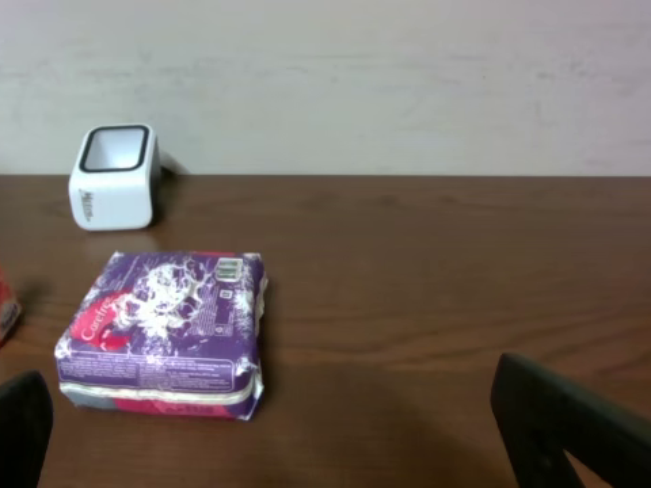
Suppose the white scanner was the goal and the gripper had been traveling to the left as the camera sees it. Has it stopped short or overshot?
stopped short
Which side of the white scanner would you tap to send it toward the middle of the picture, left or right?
left
